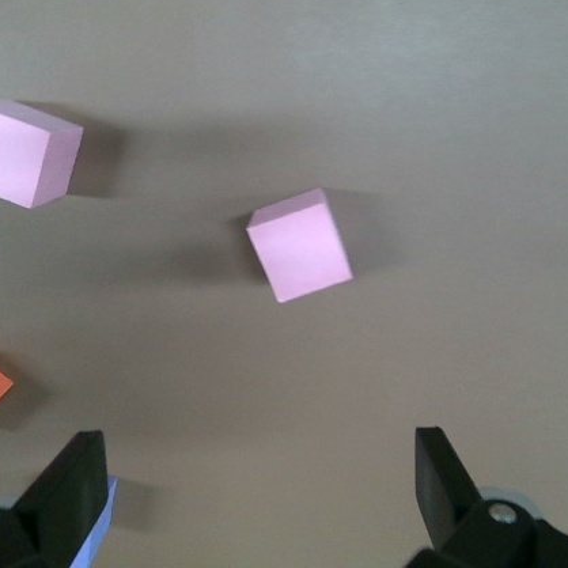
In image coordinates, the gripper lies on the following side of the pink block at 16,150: right.
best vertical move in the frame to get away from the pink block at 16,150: down
